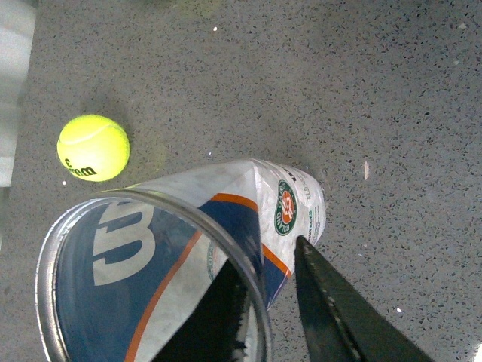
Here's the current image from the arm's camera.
Q1. Estimate the vertical offset, in the gripper frame, from the end-effector axis to the can at x=129, y=260.
A1. 1.2 cm down

Q2. Give me the side offset to the can at x=129, y=260, measured from the fingertips.
A2. 5.1 cm left

Q3. how far is the can at x=129, y=260 in front of gripper along the direction its pointing
A3. 0.6 cm

